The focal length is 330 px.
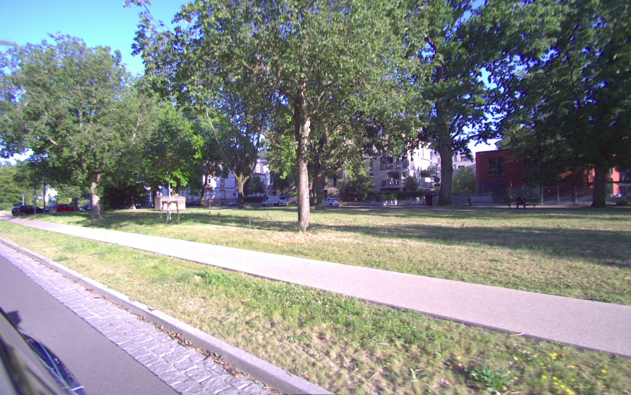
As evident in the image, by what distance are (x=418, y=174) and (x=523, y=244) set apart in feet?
203

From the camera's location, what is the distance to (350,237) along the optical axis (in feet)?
30.7

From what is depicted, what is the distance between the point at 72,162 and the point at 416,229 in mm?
22175

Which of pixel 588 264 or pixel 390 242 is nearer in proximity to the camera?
pixel 588 264

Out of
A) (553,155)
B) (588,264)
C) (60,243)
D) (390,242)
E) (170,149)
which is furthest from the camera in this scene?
(553,155)

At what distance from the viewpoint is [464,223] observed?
13.3m

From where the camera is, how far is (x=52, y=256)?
29.2 ft

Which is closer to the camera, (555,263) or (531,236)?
(555,263)

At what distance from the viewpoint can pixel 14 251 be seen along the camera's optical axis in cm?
1079

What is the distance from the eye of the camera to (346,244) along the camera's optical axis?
8.28m

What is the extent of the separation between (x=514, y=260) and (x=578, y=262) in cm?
89

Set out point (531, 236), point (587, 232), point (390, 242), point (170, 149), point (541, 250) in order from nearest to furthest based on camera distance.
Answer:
point (541, 250) → point (390, 242) → point (531, 236) → point (587, 232) → point (170, 149)

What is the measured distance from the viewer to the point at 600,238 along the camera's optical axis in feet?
25.8

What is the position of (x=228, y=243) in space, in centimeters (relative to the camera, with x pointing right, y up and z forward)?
(-245, -137, 981)

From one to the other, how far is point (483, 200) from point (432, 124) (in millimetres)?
48626

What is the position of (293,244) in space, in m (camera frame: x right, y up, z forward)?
(-0.45, -1.27, 8.92)

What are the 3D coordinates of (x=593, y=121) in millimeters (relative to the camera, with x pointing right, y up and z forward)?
(19553, 5033, 22712)

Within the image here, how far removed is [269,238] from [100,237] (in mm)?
7518

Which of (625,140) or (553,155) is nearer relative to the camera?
(625,140)

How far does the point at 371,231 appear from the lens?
35.6 ft

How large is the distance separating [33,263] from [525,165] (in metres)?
57.9

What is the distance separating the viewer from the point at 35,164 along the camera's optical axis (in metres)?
31.2

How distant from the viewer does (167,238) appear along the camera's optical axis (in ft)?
38.7
